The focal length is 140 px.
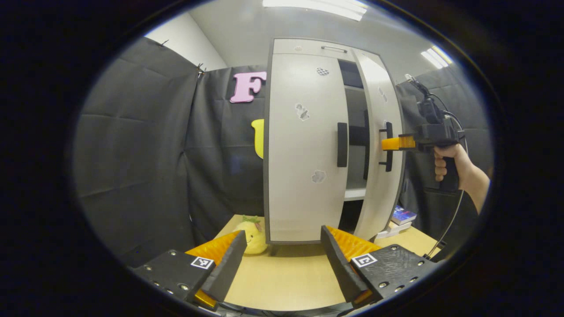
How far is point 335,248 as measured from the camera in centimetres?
7.7

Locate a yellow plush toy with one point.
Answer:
(249,231)

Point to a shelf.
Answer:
(354, 193)

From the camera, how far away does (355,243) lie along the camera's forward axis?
8.0cm

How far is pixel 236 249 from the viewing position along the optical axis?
91 mm

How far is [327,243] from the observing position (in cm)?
9.7

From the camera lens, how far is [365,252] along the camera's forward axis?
64 mm

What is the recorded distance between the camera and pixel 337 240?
3.55 inches

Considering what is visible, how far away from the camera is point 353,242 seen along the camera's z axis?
3.24 inches

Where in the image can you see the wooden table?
(282, 281)

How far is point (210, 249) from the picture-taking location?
0.076 m
